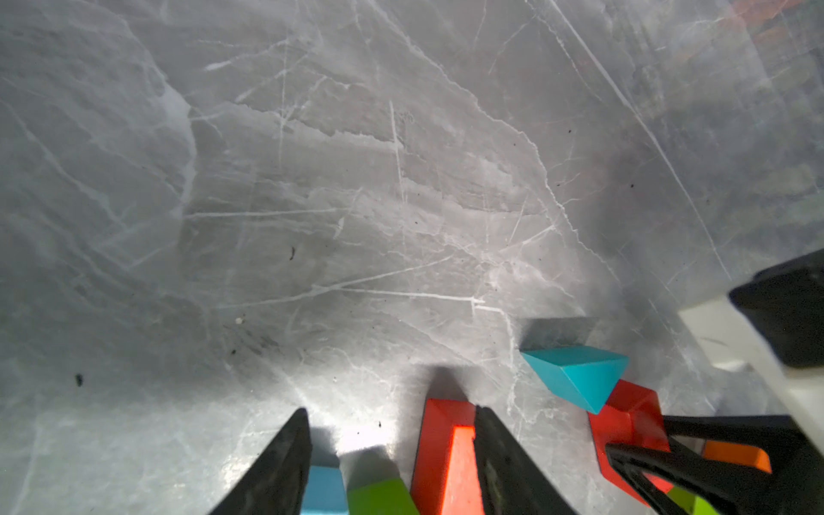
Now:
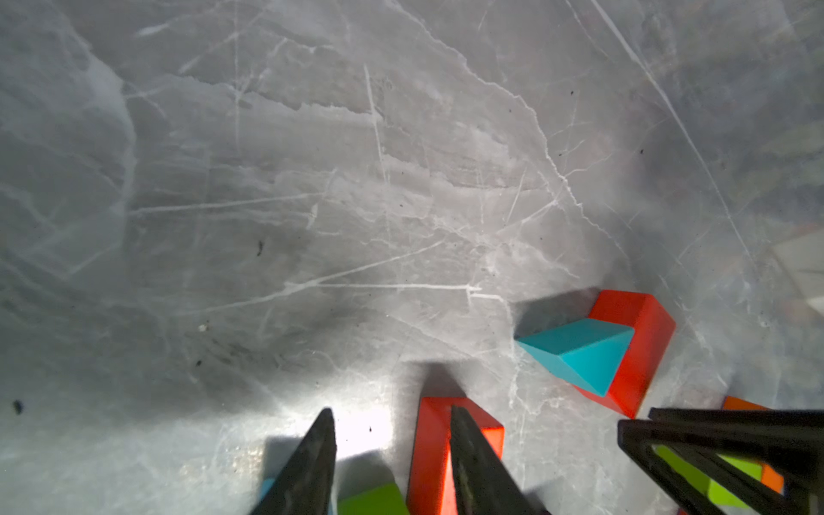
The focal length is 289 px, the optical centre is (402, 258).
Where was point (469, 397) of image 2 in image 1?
[470, 401]
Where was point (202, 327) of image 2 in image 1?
[239, 320]
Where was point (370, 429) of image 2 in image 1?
[379, 424]
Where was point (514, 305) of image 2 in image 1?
[514, 319]
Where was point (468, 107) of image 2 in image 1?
[477, 140]
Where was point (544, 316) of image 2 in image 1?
[541, 330]
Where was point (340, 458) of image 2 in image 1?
[351, 450]
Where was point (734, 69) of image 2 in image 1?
[718, 116]
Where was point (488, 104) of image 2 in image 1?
[495, 138]
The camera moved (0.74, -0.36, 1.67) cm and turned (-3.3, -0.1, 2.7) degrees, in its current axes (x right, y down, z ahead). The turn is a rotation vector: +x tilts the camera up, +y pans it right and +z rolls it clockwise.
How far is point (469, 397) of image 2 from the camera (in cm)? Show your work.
Match in image 1: (470, 401)
Lens distortion: small, but non-square pixels can throw off triangulation
Depth by eye: about 15.5 cm
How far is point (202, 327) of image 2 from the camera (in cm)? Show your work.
Match in image 1: (239, 320)
Lens distortion: small
Corrected for the turn = (239, 320) rotated by (3.3, 0.1, -2.7) degrees = (244, 310)
Disparity in x = 244 - 202 = 42 px
Pixels from centre = 244 - 402 = -158 px
Depth = (focal length * move right - pixels from centre * move ahead) / disparity = (289 * 0.74 - (-158) * 1.67) / 42 = (213.86 - (-263.86)) / 42 = 477.72 / 42 = 11.4 cm
